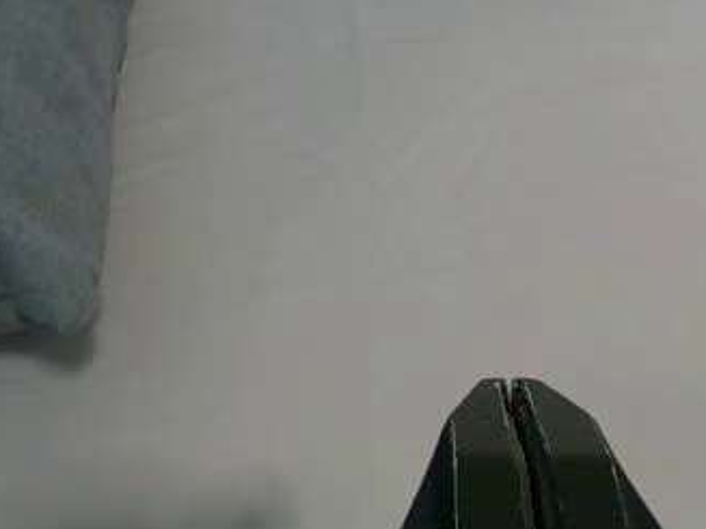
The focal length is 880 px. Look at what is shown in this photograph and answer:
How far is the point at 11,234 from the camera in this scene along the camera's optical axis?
0.973ft

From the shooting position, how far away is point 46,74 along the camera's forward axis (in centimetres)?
34.8

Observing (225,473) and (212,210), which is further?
(212,210)

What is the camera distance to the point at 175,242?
1.312ft

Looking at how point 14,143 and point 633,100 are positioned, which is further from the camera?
point 633,100

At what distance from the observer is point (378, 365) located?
36.1 cm

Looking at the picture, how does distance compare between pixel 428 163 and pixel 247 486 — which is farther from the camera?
pixel 428 163

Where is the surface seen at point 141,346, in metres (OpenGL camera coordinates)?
(-0.087, -0.035, -0.378)

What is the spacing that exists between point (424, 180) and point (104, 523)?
197 mm

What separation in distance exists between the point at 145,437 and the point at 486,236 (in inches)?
6.49

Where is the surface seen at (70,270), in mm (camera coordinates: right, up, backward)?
(-95, -3, -312)

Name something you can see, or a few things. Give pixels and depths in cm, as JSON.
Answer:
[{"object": "bare sheet", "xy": [676, 109], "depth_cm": 40.3}]

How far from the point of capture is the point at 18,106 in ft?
1.070

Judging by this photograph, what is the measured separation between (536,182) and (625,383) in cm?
10.3

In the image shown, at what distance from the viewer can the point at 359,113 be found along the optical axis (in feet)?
1.405

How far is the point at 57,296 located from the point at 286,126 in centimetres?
16.0

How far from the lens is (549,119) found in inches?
16.20

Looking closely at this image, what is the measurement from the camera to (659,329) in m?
0.349
